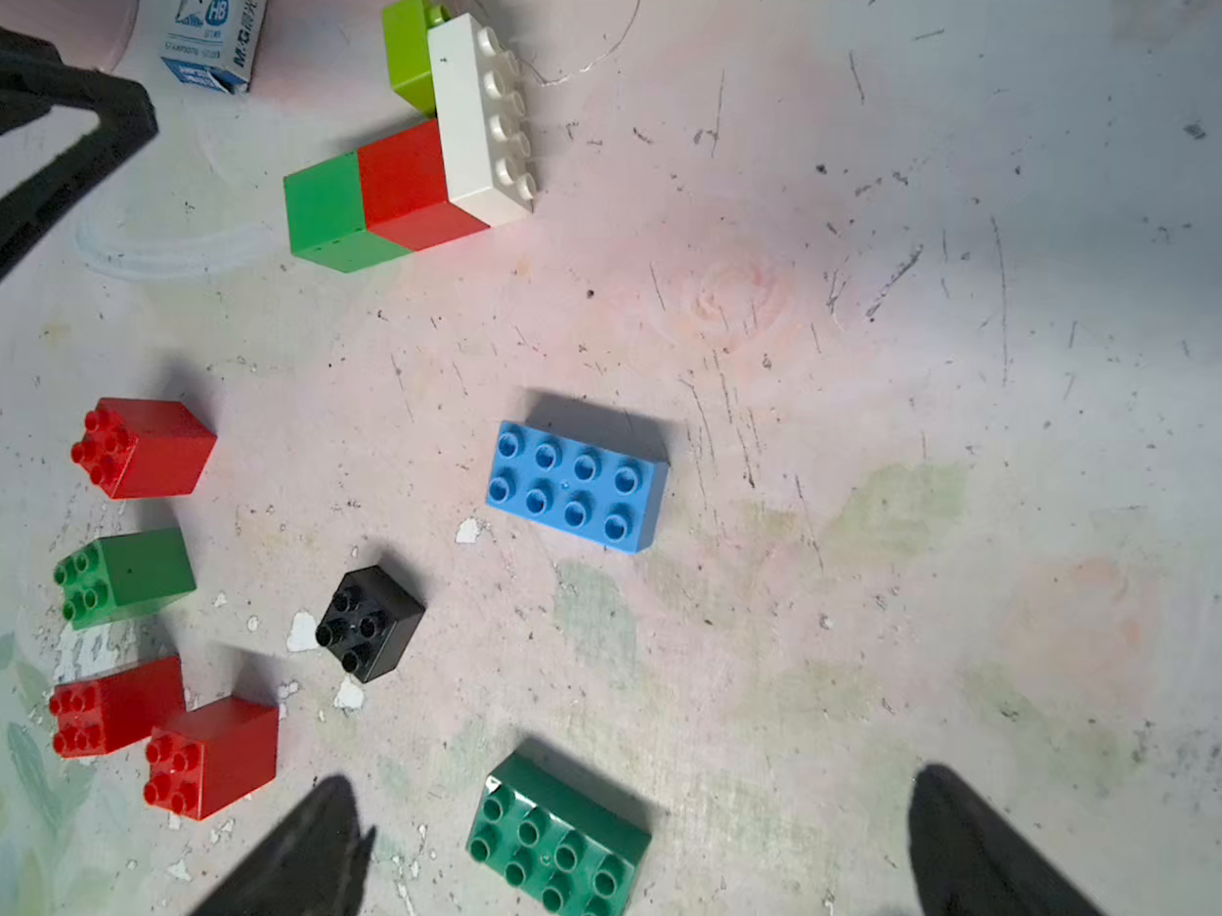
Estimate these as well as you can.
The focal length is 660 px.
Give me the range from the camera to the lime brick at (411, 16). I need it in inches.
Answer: The lime brick at (411, 16) sits about 10.5 inches away.
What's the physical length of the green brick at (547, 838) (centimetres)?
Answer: Around 6.3 centimetres, longest side.
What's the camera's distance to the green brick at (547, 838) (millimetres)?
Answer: Maybe 246 millimetres.
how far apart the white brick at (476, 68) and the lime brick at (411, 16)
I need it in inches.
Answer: Straight line: 1.6 inches.
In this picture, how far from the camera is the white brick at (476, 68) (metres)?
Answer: 0.256 metres.
